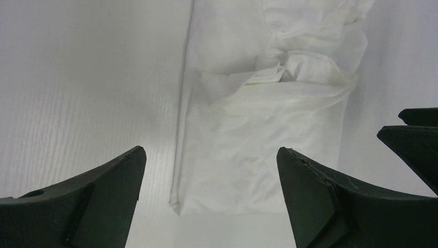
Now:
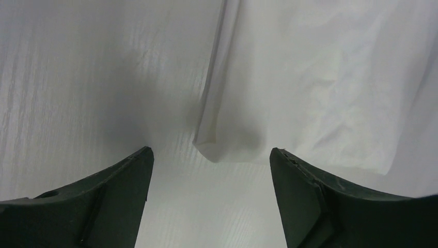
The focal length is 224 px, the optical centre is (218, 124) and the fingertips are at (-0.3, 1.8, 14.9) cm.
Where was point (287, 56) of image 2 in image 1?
[220, 146]
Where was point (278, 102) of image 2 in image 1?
[218, 174]
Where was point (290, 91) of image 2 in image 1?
[225, 167]
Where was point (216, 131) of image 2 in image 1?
[179, 196]
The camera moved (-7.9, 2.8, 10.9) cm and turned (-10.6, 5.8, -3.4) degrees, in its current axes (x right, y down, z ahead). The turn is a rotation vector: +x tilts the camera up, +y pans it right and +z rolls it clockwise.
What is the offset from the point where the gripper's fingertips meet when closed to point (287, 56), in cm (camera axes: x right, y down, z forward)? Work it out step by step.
Match in image 1: (220, 146)
Lens distortion: small
Without the rotation = (220, 146) rotated by (10.6, -5.8, 3.4) degrees = (197, 104)
Parallax in x = 197 − 287 = -90 px
Pixels from centre = 197 − 218 = -21 px
Depth = (focal length × move right − pixels from centre × move ahead) ÷ parallax = (224 × (-7.9) − (-21) × 10.9) ÷ (-90) = (-1769.6 − (-228.9)) ÷ (-90) = -1540.7 ÷ (-90) = 17.1 cm
Right of the camera = (x − centre x) × depth ÷ focal length = (287 − 218) × 17.1 ÷ 224 = 5.3 cm
Down from the camera = (y − centre y) × depth ÷ focal length = (56 − 124) × 17.1 ÷ 224 = -5.2 cm
Offset = (right, down, depth) − fingertips = (5.3, -5.2, 17.1) − (-0.3, 1.8, 14.9) = (5.6, -7.0, 2.2) cm
Between the fingers? no
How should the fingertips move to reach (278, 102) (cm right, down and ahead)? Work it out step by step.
Match in image 1: (218, 174)
Lens distortion: small
Without the rotation = (218, 174) rotated by (10.6, -5.8, 3.4) degrees = (194, 131)
Parallax in x = 194 − 278 = -84 px
Pixels from centre = 194 − 218 = -24 px
Depth = (focal length × move right − pixels from centre × move ahead) ÷ parallax = (224 × (-7.9) − (-24) × 10.9) ÷ (-84) = (-1769.6 − (-261.6)) ÷ (-84) = -1508 ÷ (-84) = 18.0 cm
Right of the camera = (x − centre x) × depth ÷ focal length = (278 − 218) × 18.0 ÷ 224 = 4.8 cm
Down from the camera = (y − centre y) × depth ÷ focal length = (102 − 124) × 18.0 ÷ 224 = -1.8 cm
Offset = (right, down, depth) − fingertips = (4.8, -1.8, 18.0) − (-0.3, 1.8, 14.9) = (5.1, -3.6, 3.1) cm
Between the fingers? no
